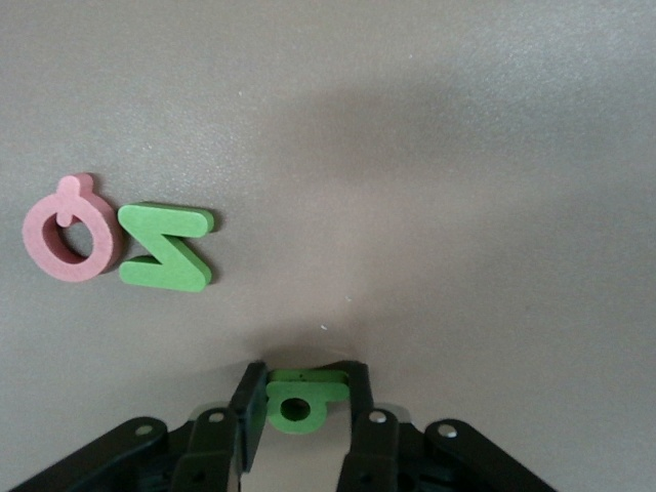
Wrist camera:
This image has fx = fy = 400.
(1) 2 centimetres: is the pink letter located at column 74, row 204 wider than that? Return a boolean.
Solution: true
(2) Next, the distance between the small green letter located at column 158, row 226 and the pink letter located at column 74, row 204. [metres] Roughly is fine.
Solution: Looks like 0.03 metres.
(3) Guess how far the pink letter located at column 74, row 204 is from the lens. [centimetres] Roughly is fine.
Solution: Maybe 14 centimetres.
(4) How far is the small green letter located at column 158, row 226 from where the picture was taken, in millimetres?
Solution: Depth: 138 millimetres.
